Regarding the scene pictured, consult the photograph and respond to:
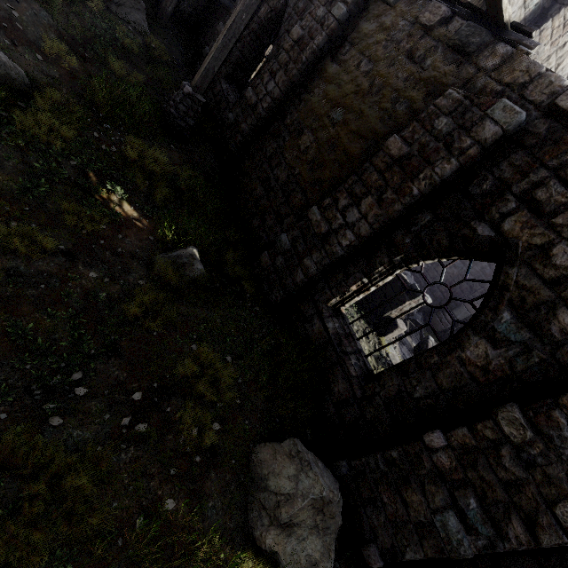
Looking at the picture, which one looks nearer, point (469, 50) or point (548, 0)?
point (469, 50)

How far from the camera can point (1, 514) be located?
2410 mm

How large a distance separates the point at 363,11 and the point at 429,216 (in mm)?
5739

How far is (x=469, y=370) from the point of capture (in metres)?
4.15

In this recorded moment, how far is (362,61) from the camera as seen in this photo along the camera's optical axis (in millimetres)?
6574

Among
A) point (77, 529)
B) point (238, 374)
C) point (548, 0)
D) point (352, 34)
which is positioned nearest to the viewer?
point (77, 529)

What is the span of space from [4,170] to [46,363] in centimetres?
320

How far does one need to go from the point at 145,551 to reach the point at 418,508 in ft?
11.4

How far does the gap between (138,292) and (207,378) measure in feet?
6.11

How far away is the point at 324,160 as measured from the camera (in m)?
6.74

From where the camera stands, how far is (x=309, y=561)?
145 inches

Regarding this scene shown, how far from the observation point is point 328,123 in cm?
687

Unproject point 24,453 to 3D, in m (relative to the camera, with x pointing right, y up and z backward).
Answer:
(-2.45, -1.60, -2.69)

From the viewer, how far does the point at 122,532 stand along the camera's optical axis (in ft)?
9.14

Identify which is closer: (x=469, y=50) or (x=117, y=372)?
(x=117, y=372)

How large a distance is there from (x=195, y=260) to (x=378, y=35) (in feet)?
21.3

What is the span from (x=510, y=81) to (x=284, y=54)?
19.5 ft

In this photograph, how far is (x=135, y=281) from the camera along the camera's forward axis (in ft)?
16.5

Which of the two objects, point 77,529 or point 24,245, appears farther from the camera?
point 24,245

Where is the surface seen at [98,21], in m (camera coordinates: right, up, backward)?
(-5.10, 7.20, -7.80)

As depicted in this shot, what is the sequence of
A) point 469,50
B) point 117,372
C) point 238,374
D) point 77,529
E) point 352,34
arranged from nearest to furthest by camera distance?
point 77,529 → point 117,372 → point 238,374 → point 469,50 → point 352,34

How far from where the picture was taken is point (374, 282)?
5.68m

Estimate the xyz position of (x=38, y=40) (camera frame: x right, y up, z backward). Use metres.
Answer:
(-5.39, 5.35, -6.24)
